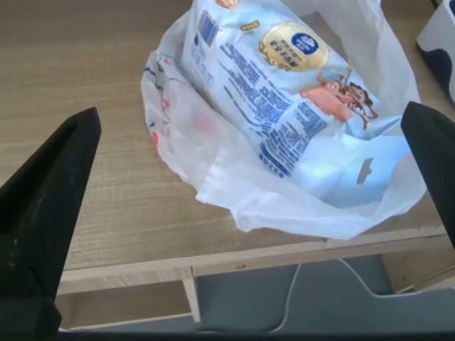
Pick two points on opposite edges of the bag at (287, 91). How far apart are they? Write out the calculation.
Actual span ~ 23.3 cm
Opposite edges: (155, 145), (399, 46)
Apparent span = sqrt((399 - 155)**2 + (145 - 46)**2) = 263 px
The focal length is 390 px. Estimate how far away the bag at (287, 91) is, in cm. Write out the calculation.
Distance = focal length * actual span / apparent span = 390 * 23.3 / 263 = 34.6 cm
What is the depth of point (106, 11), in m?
0.47
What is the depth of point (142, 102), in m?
0.41
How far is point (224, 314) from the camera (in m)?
0.96
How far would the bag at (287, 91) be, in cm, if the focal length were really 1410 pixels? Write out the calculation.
Distance = focal length * actual span / apparent span = 1410 * 23.3 / 263 = 124.9 cm
